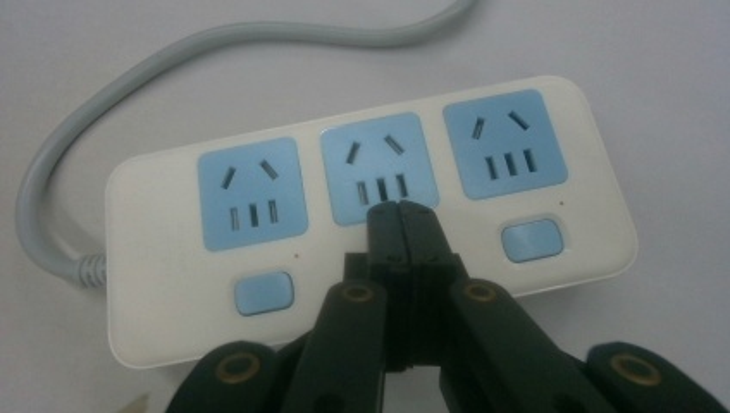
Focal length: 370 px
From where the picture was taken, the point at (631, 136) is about 0.152 m away.
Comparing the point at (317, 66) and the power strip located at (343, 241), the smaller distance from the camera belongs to the power strip located at (343, 241).
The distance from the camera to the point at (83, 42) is 0.174 m.
